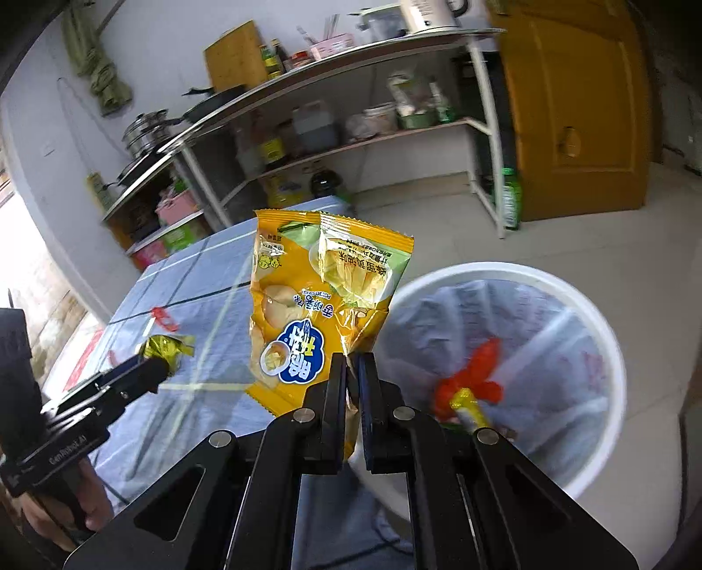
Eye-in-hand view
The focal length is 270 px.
From the camera, how far is the spot at pixel (248, 208)? Answer: About 44.7 inches from the camera.
Need the farther of the orange snack bag at (316, 298) and the white trash bin at (563, 350) from the camera. Answer: The white trash bin is farther.
how far behind the spot at pixel (377, 306), depth-wise, is the green bottle at (511, 197)? Answer: About 25.5 inches further away.
the depth at the spot at pixel (507, 421)? Answer: About 10.4 inches.
How far apart, point to point, are the orange snack bag at (316, 298) and the white trash bin at (563, 350)? Answer: Around 9.3 inches, point to point.
Report the depth value at the spot at pixel (415, 392). Answer: 11.8 inches.
How much distance separates the camera from the spot at pixel (132, 358)? Answer: Around 6.3 inches.
how far is it the spot at pixel (410, 180) to the green bottle at (511, 197) Answer: Straight line: 21.2 inches.
